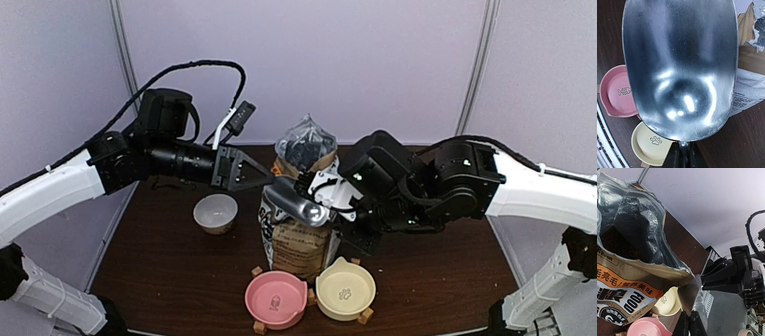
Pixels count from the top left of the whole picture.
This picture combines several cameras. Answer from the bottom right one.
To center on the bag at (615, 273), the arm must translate left.
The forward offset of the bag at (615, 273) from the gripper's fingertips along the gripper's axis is 0.035 meters.
